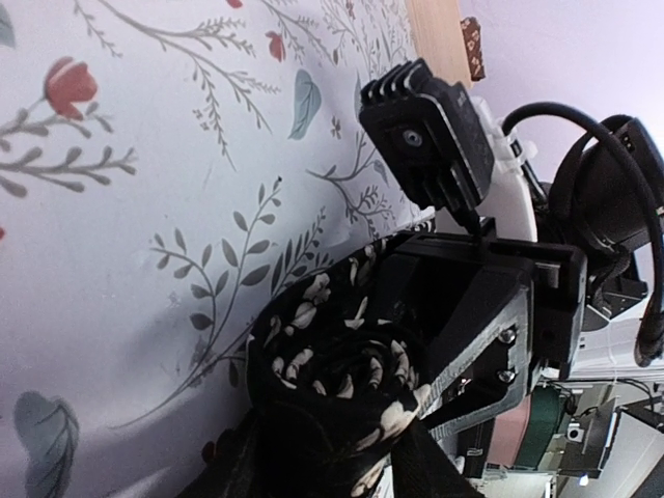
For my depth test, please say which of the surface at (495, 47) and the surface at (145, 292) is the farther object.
the surface at (495, 47)
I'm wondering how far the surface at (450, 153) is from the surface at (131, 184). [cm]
9.2 centimeters
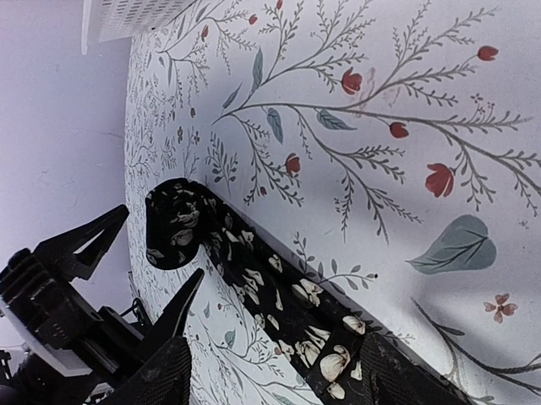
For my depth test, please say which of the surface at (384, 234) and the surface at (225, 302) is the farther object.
the surface at (225, 302)
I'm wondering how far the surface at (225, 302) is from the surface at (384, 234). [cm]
16.4 centimeters
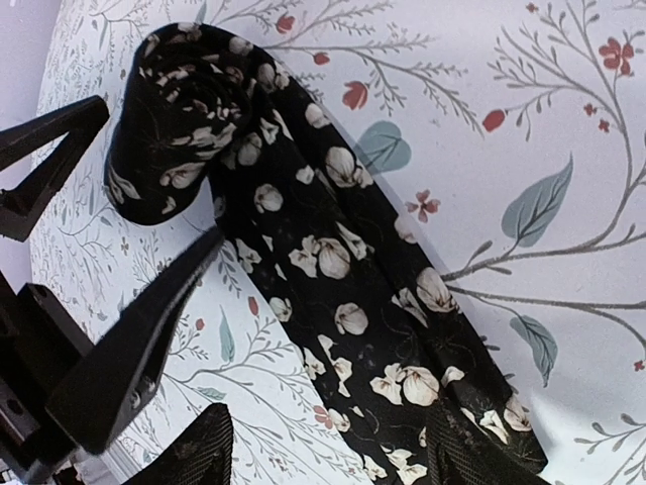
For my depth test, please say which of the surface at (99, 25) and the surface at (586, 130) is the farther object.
the surface at (99, 25)
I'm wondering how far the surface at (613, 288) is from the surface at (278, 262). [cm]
12.2 centimeters
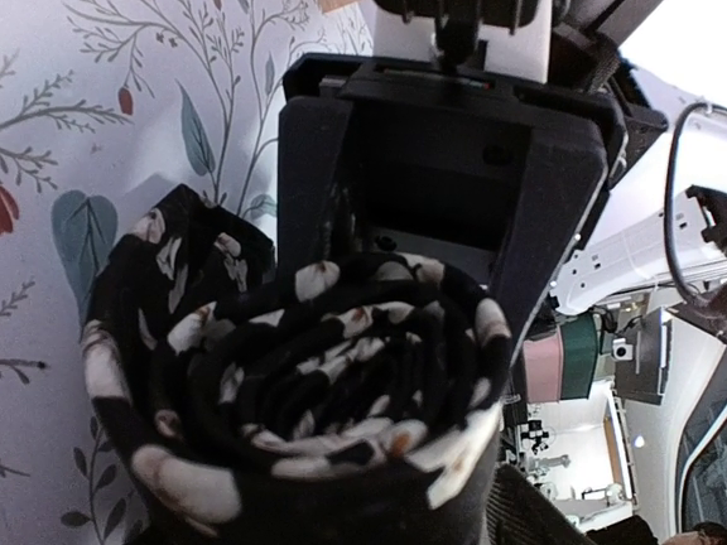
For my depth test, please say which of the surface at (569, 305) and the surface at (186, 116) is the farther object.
the surface at (569, 305)
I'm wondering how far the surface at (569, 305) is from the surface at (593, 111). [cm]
37.9 centimeters
